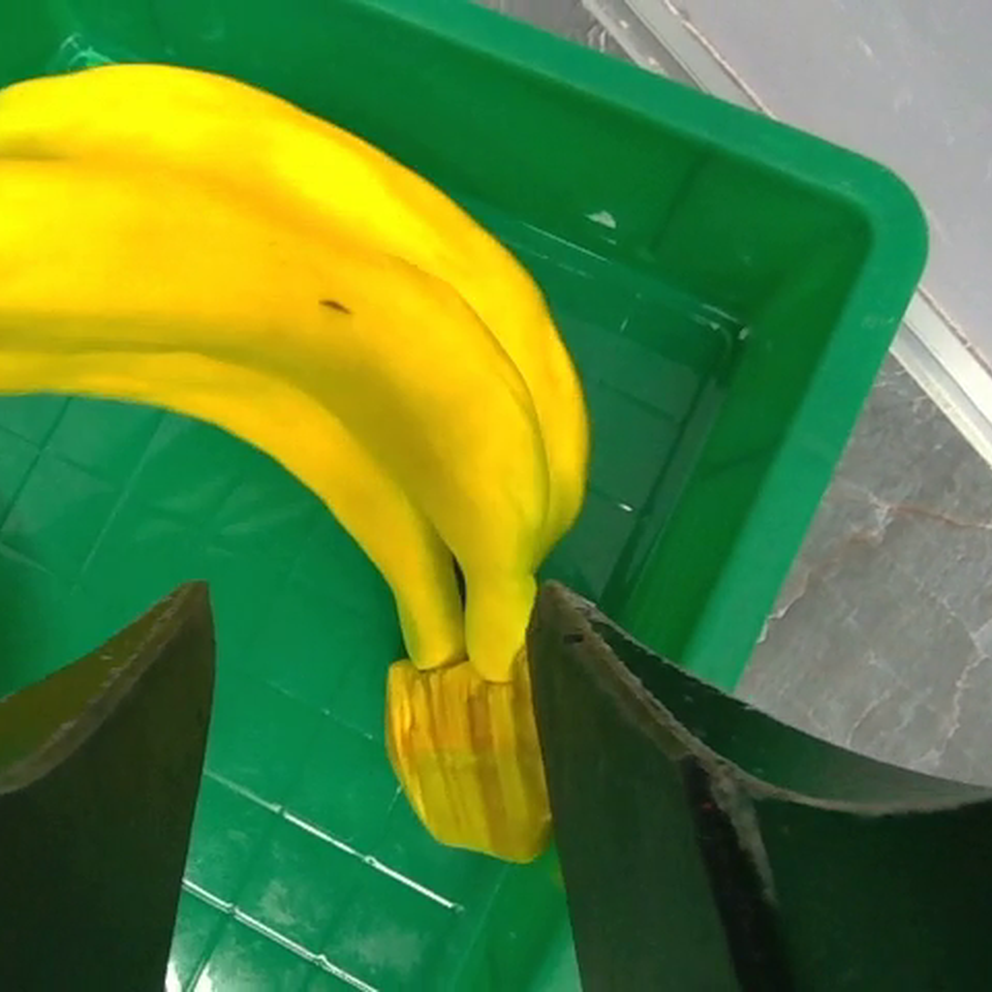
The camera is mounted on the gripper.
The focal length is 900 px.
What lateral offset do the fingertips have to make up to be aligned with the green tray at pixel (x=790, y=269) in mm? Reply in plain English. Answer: Centering the tool tip on the green tray at pixel (x=790, y=269) calls for a sideways translation of 98 millimetres right.
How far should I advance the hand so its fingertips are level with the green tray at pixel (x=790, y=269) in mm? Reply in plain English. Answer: Only counting the approach direction, the green tray at pixel (x=790, y=269) is forward of the fingertip plane by 92 millimetres.
